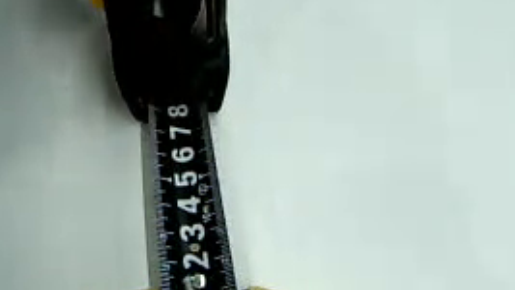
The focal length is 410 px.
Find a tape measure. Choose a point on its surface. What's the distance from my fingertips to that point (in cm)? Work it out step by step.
Where the fingertips would meet: at (216, 275), depth ≈ 12.5 cm
Tape measure: at (197, 285), depth ≈ 11.6 cm
Ahead = object depth − fingertip depth = 11.6 − 12.5 = -0.9 cm
Right of the fingertips ≈ -0.6 cm
Down from the fingertips ≈ -0.1 cm
Straight-line distance = √(ahead² + right² + down²) = √((-0.9)² + (-0.6)² + (-0.1)²) = 1.1 cm
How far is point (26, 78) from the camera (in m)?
0.186
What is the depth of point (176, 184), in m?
0.139
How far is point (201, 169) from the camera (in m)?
0.143
